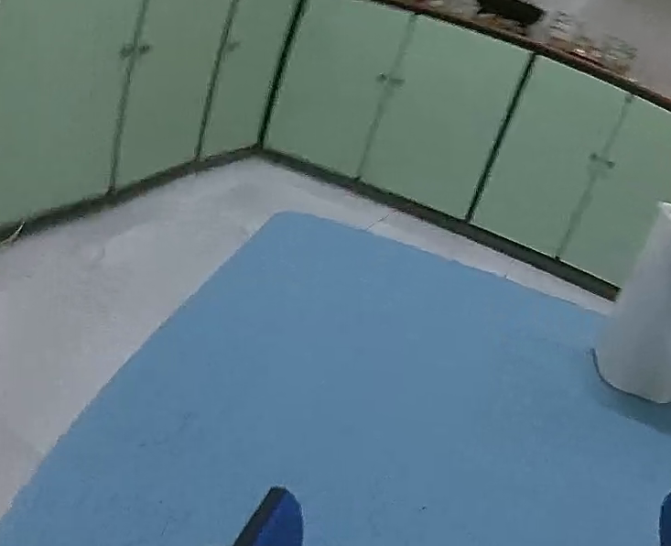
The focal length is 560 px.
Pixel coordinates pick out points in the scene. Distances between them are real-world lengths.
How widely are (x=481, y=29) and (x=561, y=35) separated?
313mm

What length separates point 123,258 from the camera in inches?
54.38

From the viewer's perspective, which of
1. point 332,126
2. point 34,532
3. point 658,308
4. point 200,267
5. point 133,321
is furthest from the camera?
point 332,126

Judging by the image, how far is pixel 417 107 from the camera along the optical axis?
2057mm

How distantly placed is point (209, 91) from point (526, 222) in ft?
4.117

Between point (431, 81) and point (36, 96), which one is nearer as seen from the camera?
point (36, 96)

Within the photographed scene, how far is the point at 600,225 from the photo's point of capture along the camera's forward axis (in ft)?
6.199

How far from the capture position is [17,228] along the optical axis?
52.81 inches

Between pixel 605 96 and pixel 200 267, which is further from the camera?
pixel 605 96

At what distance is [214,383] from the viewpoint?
261 mm

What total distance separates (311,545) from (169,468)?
6.5 centimetres

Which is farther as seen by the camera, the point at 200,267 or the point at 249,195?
the point at 249,195

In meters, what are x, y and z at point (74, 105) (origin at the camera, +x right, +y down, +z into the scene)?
(-0.712, -0.451, 1.339)

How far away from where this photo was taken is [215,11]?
1.687 metres

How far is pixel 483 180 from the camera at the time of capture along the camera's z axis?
204.1 centimetres

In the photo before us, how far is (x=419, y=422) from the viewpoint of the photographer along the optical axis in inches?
10.51

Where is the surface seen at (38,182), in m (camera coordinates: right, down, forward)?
(-0.799, -0.257, 1.334)

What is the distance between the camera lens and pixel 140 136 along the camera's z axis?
5.380 feet

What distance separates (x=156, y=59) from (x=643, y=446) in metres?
1.634

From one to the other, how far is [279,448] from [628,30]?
2513 mm

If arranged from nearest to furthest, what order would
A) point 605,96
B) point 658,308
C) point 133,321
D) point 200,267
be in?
point 658,308 → point 133,321 → point 200,267 → point 605,96

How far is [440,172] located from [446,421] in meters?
1.914

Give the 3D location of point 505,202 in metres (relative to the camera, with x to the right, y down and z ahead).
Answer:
(0.624, -0.274, 2.026)
